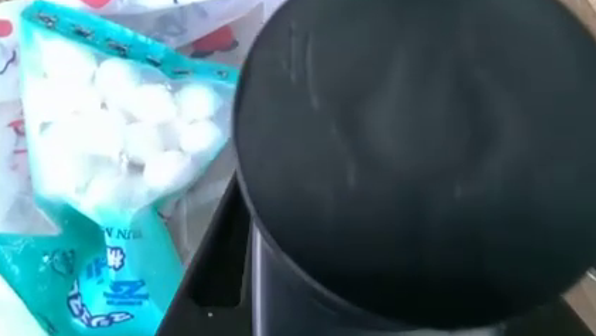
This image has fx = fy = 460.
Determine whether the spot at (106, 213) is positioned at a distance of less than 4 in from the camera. no
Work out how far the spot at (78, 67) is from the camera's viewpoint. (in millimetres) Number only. 255
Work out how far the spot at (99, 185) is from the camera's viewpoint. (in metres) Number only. 0.235
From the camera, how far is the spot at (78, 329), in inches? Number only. 8.9
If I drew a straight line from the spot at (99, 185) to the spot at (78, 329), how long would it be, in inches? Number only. 2.8
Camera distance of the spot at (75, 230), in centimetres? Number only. 25.5
